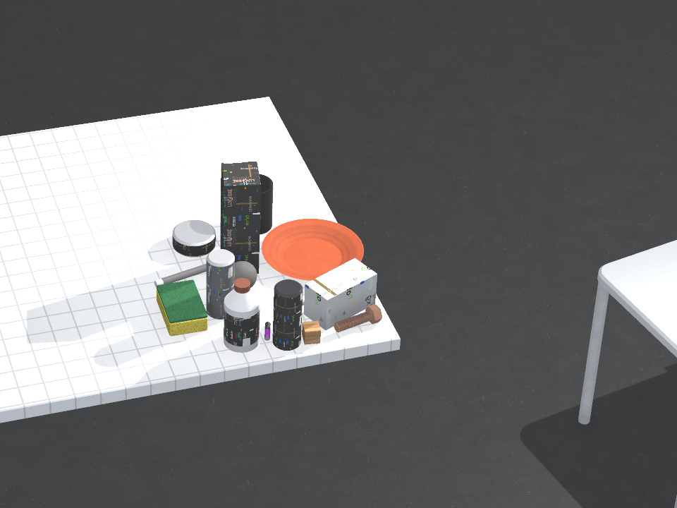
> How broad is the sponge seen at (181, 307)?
0.08 m
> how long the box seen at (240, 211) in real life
0.20 m
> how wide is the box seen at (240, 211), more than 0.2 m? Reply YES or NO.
NO
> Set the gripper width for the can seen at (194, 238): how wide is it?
0.08 m
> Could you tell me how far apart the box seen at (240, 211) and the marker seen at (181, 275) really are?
0.18 m
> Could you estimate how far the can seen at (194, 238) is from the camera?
4.18 m
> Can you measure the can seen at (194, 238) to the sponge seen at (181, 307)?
0.22 m
